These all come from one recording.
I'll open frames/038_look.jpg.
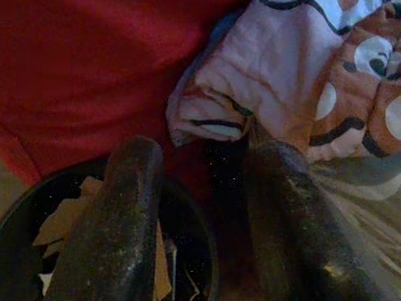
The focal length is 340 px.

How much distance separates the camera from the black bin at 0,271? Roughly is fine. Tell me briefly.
Around 42 cm.
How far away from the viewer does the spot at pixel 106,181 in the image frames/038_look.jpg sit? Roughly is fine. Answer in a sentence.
I'd say 8 cm.
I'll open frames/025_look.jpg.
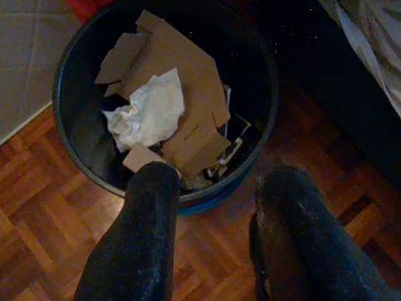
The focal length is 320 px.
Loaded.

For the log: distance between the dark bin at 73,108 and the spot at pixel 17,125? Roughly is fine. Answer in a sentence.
I'd say 35 cm.
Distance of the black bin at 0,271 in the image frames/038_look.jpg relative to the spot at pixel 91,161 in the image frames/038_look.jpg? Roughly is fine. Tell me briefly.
Just about 18 cm.
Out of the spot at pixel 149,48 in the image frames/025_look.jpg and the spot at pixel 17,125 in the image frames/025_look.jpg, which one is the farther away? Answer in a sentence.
That's the spot at pixel 17,125 in the image frames/025_look.jpg.
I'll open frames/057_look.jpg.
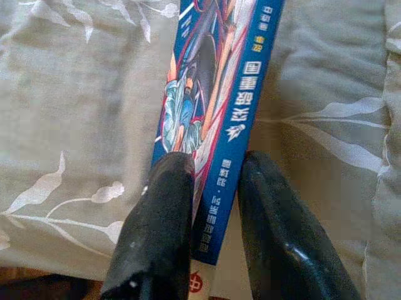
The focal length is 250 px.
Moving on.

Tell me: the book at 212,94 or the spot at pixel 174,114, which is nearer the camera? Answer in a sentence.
The book at 212,94 is nearer the lens.
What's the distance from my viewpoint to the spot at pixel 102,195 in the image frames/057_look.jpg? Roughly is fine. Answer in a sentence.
It's roughly 22 cm from the lens.
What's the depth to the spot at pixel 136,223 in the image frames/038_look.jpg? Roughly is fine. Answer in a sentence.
It's about 6 cm away.
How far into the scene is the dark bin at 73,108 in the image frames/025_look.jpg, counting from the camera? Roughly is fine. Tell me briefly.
Looks like 44 cm.
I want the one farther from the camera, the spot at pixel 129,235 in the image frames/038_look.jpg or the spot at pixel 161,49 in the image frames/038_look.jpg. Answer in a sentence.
The spot at pixel 161,49 in the image frames/038_look.jpg is deeper.
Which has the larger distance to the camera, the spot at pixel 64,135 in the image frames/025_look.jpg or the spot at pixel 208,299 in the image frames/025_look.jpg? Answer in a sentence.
That would be the spot at pixel 208,299 in the image frames/025_look.jpg.
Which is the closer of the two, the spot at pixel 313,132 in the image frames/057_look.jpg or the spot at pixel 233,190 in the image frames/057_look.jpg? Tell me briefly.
the spot at pixel 233,190 in the image frames/057_look.jpg
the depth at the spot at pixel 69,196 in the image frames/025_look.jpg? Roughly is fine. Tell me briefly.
Depth: 69 cm.
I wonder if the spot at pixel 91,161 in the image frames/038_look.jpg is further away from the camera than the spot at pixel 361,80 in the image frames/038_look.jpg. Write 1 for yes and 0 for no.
1
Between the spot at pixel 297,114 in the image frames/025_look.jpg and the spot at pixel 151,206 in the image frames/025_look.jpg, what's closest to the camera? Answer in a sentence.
The spot at pixel 151,206 in the image frames/025_look.jpg is in front.
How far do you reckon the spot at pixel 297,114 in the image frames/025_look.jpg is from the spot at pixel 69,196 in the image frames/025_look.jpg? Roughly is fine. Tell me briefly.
Best guess: 54 cm.
